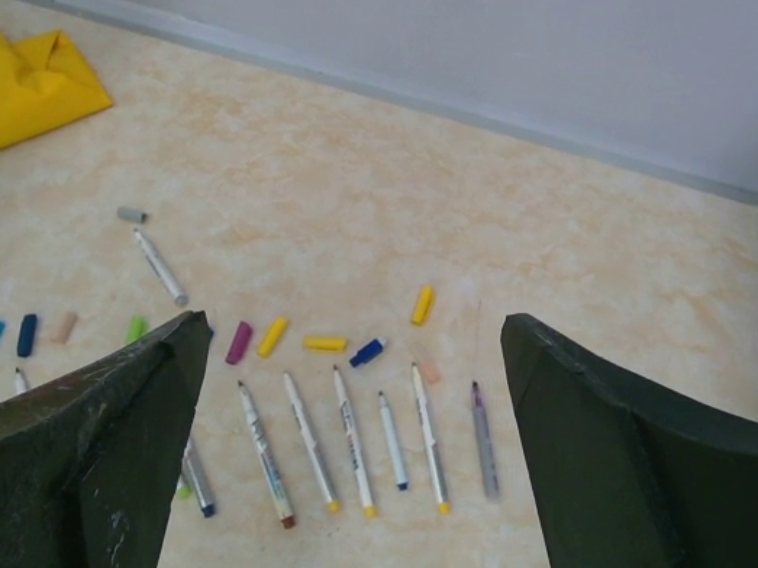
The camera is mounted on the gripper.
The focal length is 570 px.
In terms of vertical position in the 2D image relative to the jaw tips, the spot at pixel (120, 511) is further down.
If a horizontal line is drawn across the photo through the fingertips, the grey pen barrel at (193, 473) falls below it.
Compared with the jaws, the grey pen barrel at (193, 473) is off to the left.
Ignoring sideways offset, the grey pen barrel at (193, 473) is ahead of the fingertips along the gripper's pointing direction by 7.7 cm.
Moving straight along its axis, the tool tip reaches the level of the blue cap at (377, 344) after 19.1 cm.
